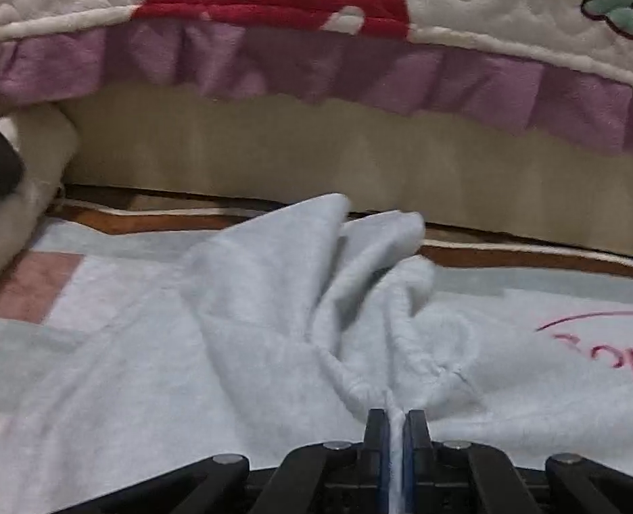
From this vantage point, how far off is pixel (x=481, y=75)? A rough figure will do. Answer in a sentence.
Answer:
Pixel (x=481, y=75) has a depth from the camera of 0.28 m.
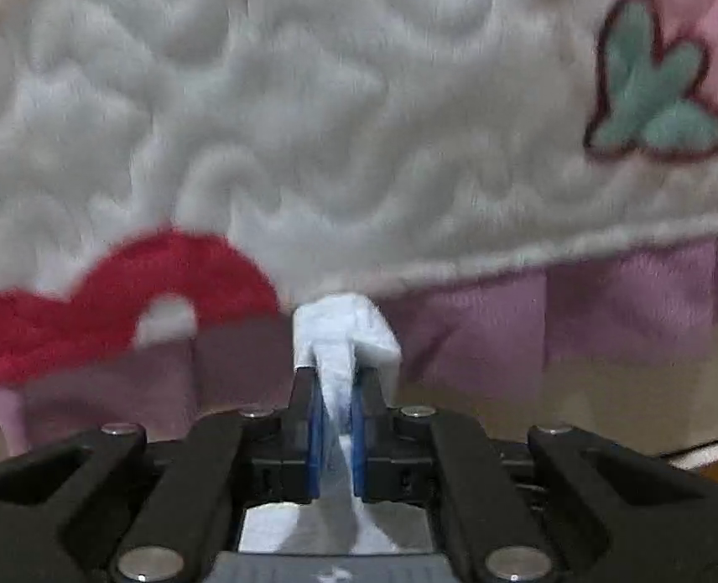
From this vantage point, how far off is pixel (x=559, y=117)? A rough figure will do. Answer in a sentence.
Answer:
Pixel (x=559, y=117) has a depth from the camera of 0.16 m.
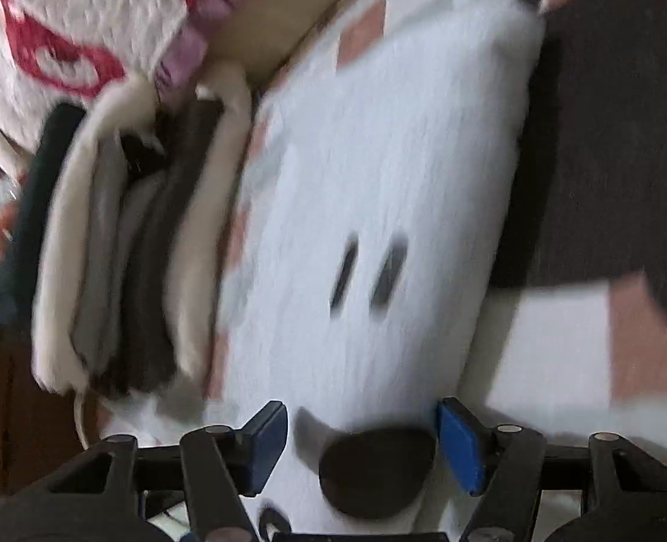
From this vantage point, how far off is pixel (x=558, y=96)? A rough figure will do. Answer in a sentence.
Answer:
Pixel (x=558, y=96) has a depth from the camera of 0.15 m.
